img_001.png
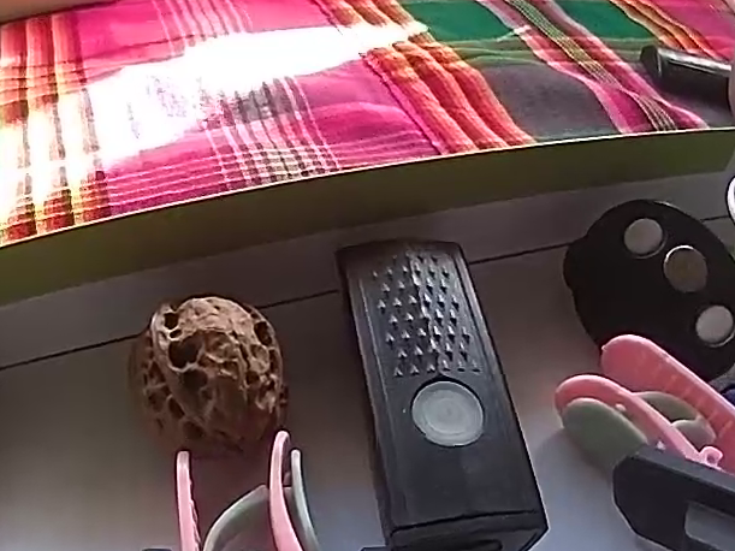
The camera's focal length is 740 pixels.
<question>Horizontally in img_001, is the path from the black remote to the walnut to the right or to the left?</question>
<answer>left</answer>
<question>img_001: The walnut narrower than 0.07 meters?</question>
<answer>Yep.</answer>
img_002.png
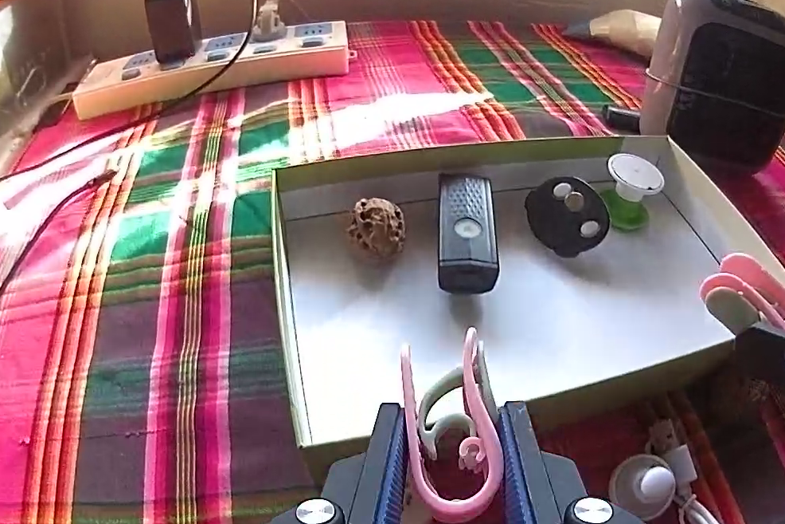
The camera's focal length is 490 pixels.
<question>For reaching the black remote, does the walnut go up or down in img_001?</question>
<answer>down</answer>
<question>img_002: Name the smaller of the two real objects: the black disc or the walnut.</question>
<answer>walnut</answer>
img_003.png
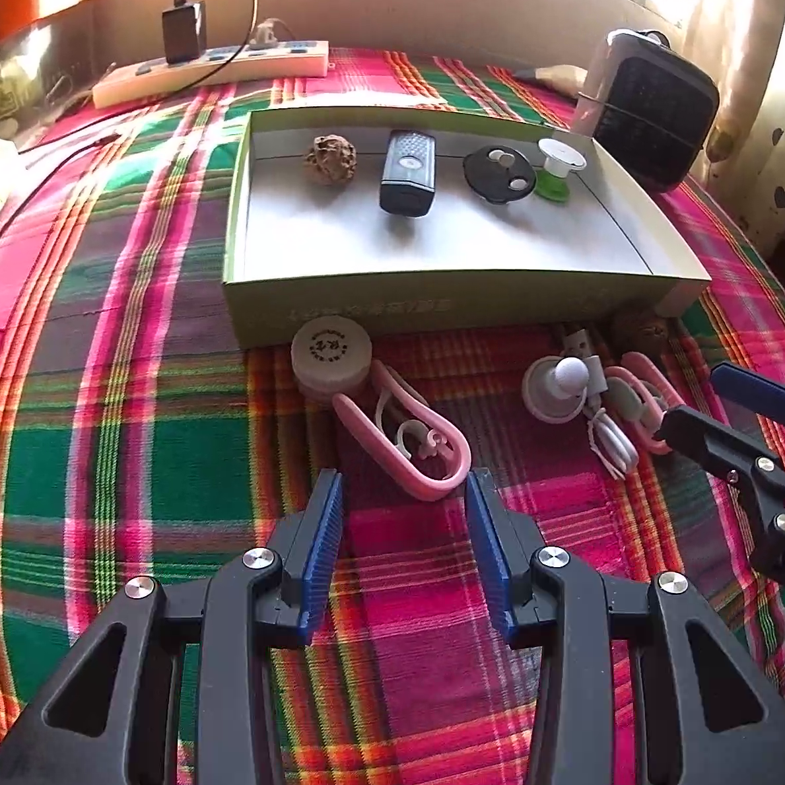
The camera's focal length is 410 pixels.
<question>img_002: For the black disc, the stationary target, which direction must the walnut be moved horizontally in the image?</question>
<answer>right</answer>
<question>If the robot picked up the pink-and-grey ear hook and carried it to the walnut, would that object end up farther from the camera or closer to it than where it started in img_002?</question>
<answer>farther</answer>
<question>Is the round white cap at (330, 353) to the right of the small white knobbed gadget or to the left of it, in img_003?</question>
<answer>left</answer>
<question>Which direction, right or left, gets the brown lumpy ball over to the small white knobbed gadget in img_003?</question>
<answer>right</answer>
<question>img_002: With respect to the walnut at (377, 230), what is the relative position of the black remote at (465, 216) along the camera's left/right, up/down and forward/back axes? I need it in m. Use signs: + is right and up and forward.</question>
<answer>(0.040, 0.008, 0.011)</answer>
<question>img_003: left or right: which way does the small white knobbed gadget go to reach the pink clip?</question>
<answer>left</answer>
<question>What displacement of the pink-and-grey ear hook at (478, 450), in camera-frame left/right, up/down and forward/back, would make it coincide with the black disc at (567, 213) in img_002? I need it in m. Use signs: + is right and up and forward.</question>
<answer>(0.054, 0.077, 0.136)</answer>
